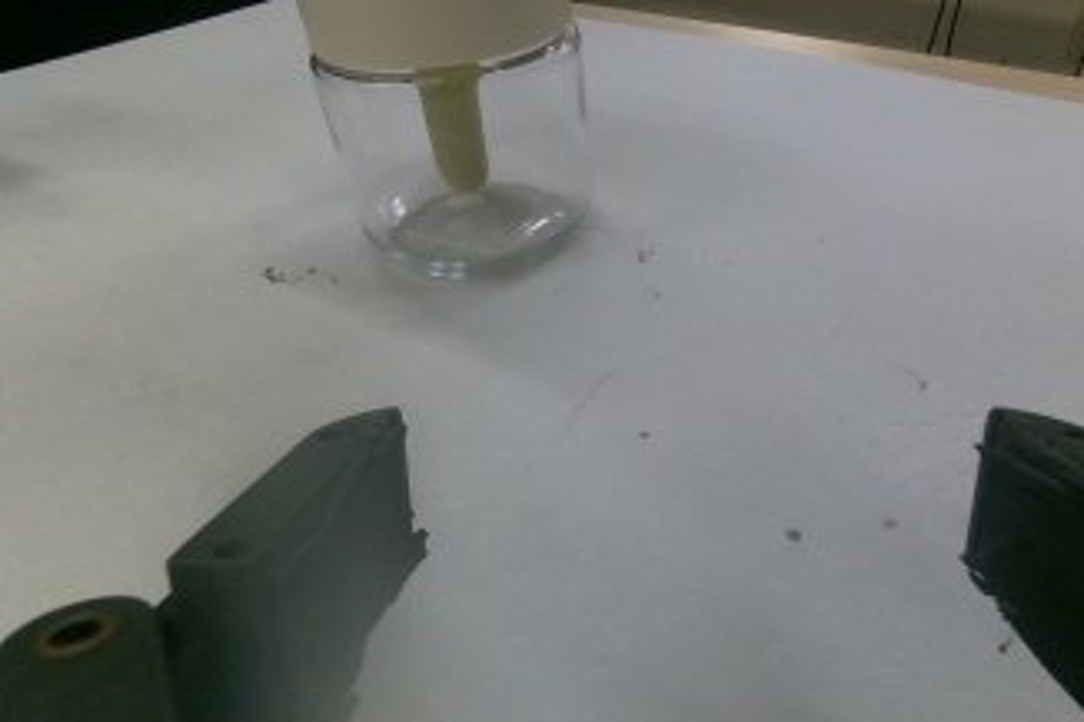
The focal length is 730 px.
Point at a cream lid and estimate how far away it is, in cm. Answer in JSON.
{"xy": [367, 34], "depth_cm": 19.4}
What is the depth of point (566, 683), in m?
0.139
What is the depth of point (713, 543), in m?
0.161
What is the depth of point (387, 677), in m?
0.142
